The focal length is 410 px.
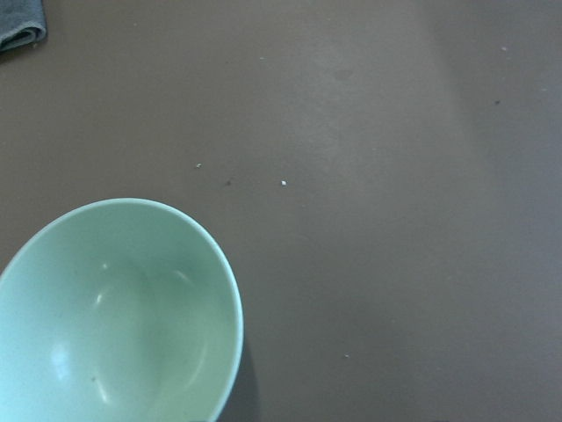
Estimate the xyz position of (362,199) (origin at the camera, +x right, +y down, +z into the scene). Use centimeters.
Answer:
(5.0, -0.7, 25.5)

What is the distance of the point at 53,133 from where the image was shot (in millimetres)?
304

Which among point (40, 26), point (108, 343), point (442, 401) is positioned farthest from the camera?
point (40, 26)

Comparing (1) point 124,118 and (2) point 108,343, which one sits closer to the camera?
(2) point 108,343

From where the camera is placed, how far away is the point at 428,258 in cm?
23.8

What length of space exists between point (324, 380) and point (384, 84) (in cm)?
19.4

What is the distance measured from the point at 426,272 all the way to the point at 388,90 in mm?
125

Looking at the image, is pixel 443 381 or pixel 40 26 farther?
pixel 40 26

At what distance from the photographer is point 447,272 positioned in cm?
23.4

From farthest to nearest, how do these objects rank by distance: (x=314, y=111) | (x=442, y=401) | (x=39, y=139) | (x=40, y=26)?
(x=40, y=26), (x=39, y=139), (x=314, y=111), (x=442, y=401)

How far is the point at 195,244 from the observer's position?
216 mm

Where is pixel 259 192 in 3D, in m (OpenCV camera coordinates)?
(-0.015, -0.011, 0.266)

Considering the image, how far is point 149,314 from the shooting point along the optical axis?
0.814 feet

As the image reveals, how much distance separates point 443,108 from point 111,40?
0.261 metres

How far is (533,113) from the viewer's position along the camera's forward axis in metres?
0.259

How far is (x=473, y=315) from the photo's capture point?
0.224 meters

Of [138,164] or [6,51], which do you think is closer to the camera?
[138,164]

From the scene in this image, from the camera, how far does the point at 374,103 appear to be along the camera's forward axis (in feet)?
0.907

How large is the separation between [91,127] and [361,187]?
202mm

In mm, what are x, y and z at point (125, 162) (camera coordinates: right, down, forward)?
(-111, -34, 288)

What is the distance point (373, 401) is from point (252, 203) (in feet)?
0.443

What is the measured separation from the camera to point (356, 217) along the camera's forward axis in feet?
0.826

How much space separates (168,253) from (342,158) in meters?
0.125
